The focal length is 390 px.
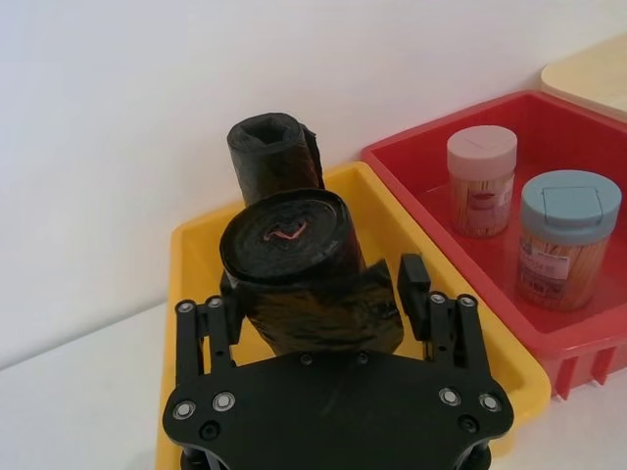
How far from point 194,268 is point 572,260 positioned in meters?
0.280

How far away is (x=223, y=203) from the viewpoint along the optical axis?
0.362 metres

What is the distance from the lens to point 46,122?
0.285 metres

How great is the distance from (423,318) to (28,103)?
30.7 cm

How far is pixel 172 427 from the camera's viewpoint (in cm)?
9.4

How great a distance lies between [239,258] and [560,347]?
15.0 cm

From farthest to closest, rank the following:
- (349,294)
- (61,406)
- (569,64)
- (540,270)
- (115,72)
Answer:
(569,64) → (61,406) → (115,72) → (540,270) → (349,294)

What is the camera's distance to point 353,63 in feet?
1.069

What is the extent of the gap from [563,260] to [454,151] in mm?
113

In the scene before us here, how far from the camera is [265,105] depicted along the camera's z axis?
12.76 inches

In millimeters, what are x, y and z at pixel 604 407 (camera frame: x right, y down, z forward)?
(163, 95, 215)

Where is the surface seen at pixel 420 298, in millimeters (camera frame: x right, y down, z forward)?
(42, 23, 154)

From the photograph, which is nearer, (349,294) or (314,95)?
(349,294)

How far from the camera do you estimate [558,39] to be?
0.370 meters

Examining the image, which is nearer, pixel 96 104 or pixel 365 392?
pixel 365 392

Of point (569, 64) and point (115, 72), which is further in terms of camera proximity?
point (569, 64)

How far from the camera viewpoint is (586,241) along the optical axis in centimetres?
22.0

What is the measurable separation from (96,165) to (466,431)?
32.4cm

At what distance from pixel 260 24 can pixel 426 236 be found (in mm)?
201

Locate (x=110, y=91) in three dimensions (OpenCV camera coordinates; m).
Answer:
(-0.153, -0.111, 0.287)

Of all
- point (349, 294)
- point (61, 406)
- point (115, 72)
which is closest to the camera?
point (349, 294)

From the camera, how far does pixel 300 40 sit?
0.999 ft

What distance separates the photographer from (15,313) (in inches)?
14.18
